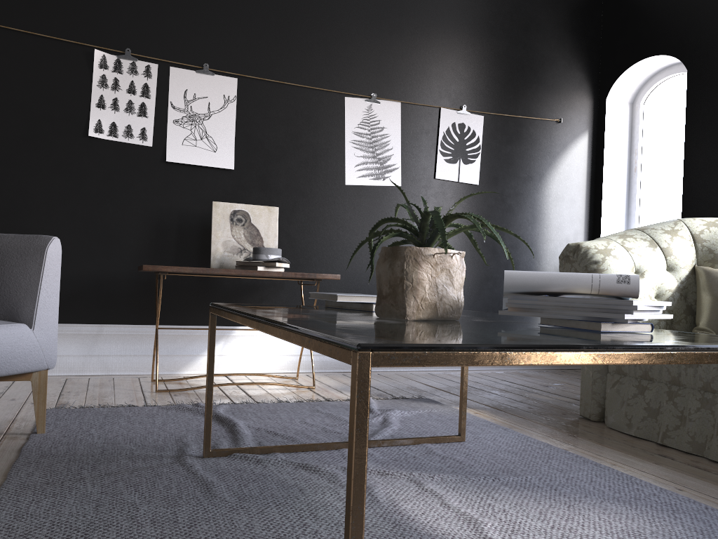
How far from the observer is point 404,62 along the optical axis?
485 cm

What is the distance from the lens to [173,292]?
4.22m

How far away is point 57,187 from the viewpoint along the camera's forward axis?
3.95 m

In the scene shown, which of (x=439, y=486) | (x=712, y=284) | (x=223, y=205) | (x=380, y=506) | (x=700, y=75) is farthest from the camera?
(x=700, y=75)

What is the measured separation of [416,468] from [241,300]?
2.46 m

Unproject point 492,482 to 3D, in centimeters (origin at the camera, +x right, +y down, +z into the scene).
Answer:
(45, 68, 210)

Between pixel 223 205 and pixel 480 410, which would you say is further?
pixel 223 205

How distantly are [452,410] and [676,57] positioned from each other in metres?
3.47

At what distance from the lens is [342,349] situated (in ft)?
3.20

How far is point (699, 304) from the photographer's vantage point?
10.6 feet

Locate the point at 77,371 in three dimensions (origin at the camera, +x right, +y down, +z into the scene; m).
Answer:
(-1.80, 0.57, 3.97)

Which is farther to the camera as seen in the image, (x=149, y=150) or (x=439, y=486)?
(x=149, y=150)

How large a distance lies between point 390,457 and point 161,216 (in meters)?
2.58

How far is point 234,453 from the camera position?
2273 mm

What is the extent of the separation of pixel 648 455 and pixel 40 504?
7.39 feet

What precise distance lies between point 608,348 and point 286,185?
11.9 ft

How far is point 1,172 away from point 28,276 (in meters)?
1.77

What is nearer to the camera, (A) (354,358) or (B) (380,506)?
(A) (354,358)

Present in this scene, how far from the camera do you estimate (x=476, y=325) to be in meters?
1.54

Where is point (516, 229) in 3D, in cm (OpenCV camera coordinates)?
(133, -44, 526)

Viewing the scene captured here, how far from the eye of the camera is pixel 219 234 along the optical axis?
403 cm

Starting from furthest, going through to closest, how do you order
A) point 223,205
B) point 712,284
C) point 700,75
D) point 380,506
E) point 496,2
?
point 496,2
point 700,75
point 223,205
point 712,284
point 380,506

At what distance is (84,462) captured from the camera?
6.99ft
